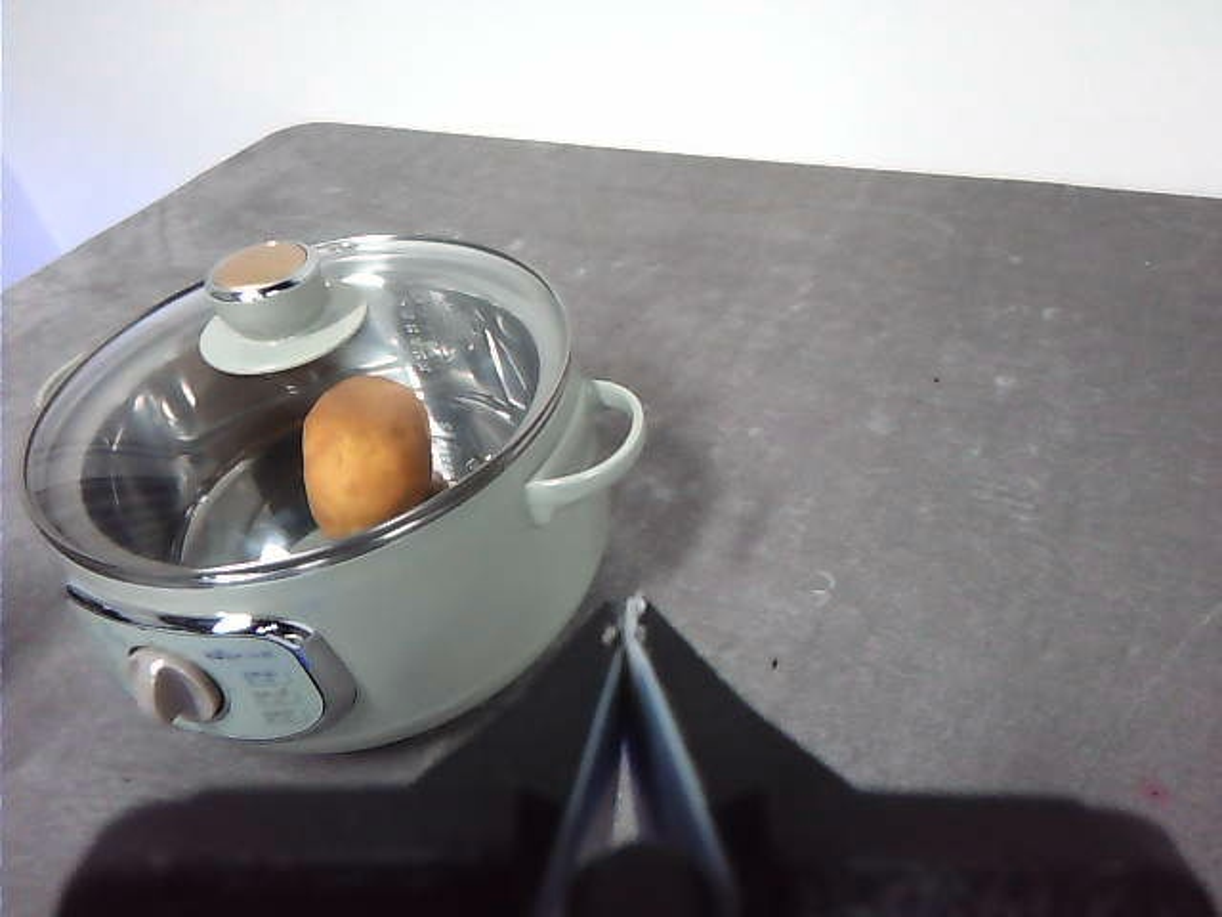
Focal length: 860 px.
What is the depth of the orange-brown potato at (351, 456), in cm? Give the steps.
Actual size ≈ 5.8 cm
Endpoints: (302, 460), (429, 451)
Size in the image = √((429 − 302)² + (460 − 451)²) = 127 px
Distance = focal length × actual size ÷ size in the image = 860 × 5.8 ÷ 127 = 39.3 cm
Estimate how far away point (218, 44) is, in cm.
102.7
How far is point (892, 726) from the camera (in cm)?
37.9
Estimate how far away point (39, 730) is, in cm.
42.9
